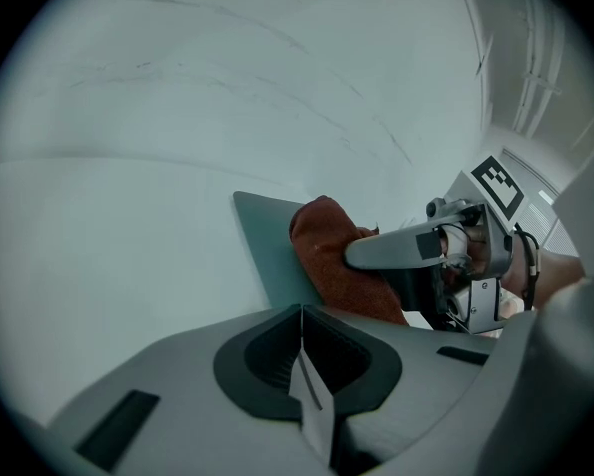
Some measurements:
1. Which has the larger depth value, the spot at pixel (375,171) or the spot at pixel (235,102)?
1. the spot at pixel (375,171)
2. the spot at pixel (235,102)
1.
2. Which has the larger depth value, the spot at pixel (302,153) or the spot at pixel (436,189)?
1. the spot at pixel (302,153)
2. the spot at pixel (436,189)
2.
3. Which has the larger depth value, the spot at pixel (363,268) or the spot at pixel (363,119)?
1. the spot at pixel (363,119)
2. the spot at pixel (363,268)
1.
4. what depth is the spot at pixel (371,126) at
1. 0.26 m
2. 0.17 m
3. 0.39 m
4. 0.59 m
3.
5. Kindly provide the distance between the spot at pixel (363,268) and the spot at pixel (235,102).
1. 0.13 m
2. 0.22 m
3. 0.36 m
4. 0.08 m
3.
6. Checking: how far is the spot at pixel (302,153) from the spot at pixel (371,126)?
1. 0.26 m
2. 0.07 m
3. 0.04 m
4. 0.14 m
1.
